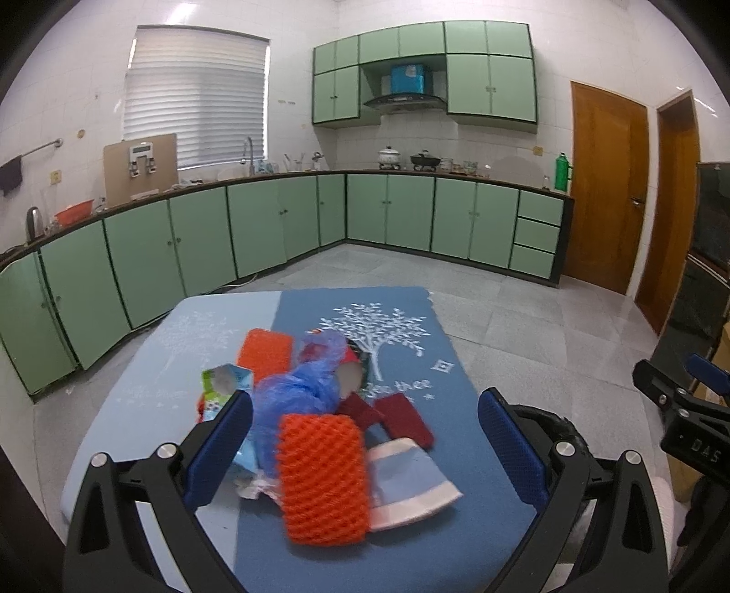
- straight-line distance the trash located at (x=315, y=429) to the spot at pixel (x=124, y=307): 1.64 meters
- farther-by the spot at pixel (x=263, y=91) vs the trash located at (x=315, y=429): 1.70 meters
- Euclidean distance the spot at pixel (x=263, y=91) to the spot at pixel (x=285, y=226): 1.45 meters
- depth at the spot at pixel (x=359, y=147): 2.82 meters
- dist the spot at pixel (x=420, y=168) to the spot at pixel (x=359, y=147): 0.92 meters
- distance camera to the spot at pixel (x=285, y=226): 2.10 meters
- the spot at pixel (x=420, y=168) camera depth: 2.36 meters
